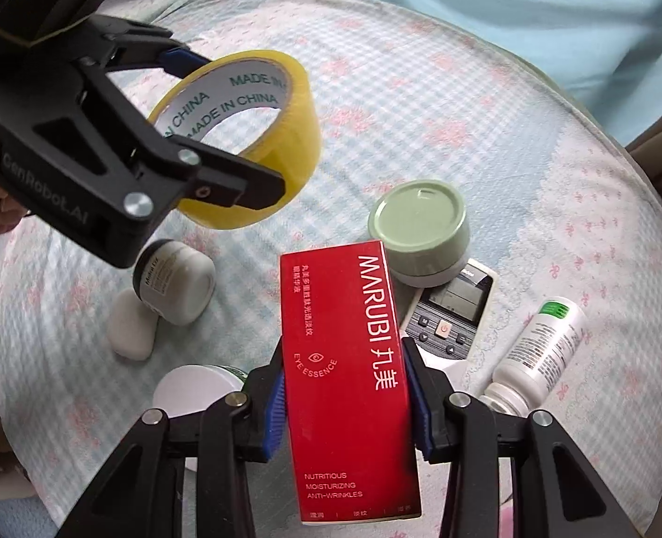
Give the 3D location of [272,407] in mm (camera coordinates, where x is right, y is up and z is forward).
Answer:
(-18, -40, 76)

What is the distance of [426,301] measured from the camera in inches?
7.17

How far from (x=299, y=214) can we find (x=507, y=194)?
0.188 metres

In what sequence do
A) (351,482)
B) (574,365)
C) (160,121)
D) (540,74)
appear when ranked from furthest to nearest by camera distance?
(540,74) → (574,365) → (160,121) → (351,482)

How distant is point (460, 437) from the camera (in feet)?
0.199

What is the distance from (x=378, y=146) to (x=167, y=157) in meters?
0.205

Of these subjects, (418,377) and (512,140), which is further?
(512,140)

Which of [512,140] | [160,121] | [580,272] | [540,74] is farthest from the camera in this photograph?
[540,74]

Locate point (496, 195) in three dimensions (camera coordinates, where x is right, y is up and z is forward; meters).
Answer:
(0.147, 0.067, 0.221)

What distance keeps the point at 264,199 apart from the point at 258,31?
1.364ft

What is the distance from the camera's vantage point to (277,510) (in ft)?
0.482

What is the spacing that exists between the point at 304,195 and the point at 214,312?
113 mm

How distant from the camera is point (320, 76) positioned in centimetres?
27.4

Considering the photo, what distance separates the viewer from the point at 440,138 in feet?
0.791

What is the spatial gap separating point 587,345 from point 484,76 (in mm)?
347

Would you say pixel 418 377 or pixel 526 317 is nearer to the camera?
pixel 418 377

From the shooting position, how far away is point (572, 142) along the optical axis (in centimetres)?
24.6

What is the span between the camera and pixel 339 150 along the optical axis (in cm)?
23.7

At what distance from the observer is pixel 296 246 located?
0.691ft

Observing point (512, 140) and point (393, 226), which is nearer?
point (393, 226)

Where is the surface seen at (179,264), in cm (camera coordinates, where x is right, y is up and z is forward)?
(-10.2, 0.3, 17.6)

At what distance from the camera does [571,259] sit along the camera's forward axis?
0.199 metres

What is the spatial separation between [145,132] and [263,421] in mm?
91
